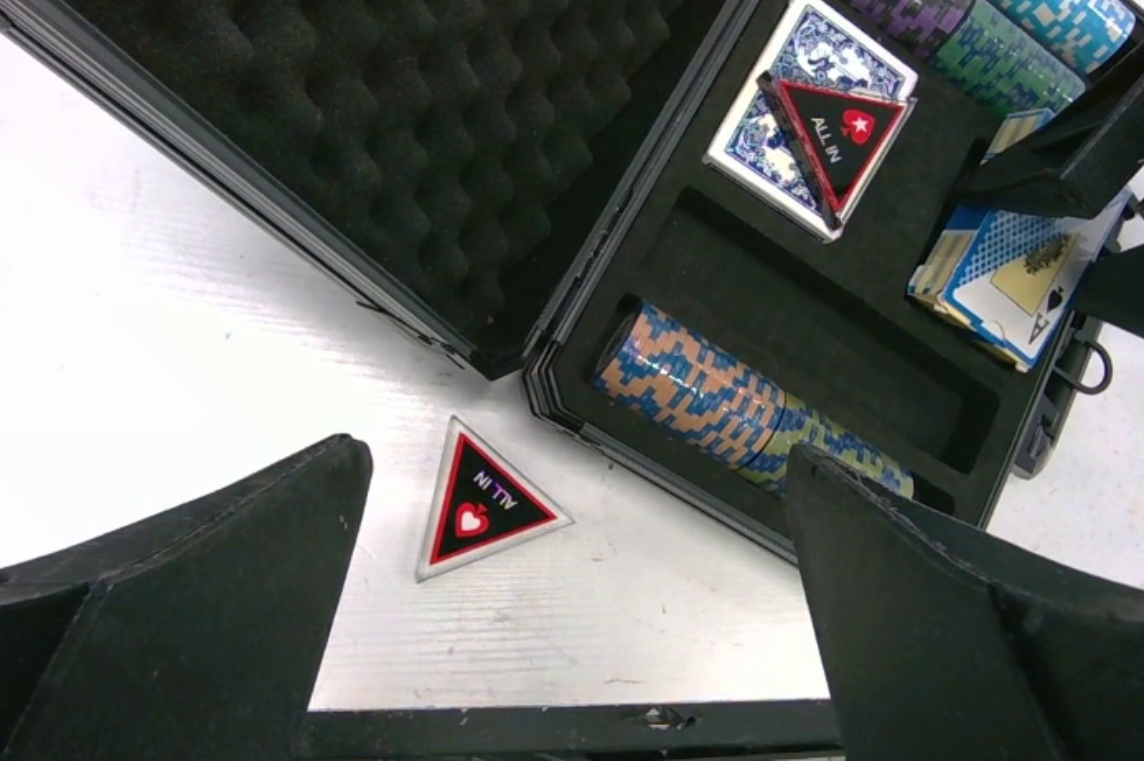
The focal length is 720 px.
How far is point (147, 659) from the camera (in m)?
0.078
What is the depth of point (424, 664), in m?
0.298
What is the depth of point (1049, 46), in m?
0.341
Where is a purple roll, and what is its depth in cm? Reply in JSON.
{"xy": [914, 2], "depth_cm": 30.6}
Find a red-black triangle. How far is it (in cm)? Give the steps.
Pixel: (492, 506)
Endpoints: (457, 442), (493, 543)
Span in pixels = √((493 − 457)² + (543 − 442)²) = 107 px
Real span ≈ 4.6 cm
Distance = focal length × real span ÷ span in pixels = 720 × 4.6 ÷ 107 = 31.0 cm
